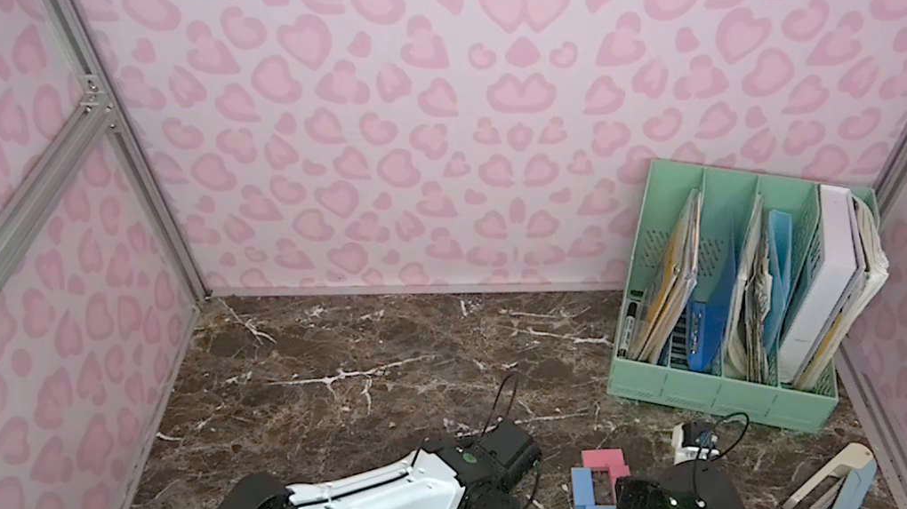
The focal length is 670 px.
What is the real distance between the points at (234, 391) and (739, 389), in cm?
80.4
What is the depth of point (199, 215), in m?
1.152
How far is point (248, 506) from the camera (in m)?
0.490
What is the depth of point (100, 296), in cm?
99.2
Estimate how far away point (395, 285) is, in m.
1.267
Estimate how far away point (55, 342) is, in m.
0.888
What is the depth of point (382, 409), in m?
1.075
